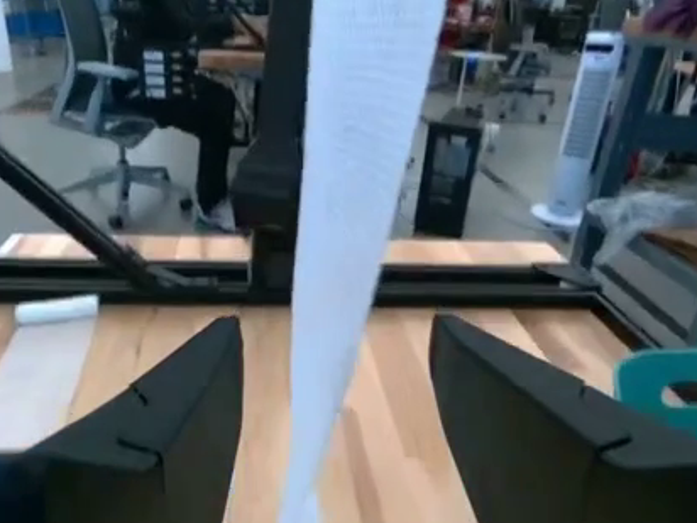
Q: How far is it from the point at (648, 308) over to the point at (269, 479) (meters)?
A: 2.081 meters
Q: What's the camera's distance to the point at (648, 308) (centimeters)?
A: 212.7 centimeters
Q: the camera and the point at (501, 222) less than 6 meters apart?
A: Yes
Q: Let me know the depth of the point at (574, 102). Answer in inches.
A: 105.5 inches
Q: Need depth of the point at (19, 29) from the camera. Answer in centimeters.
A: 501.2 centimeters
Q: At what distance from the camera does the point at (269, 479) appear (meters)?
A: 0.390 meters
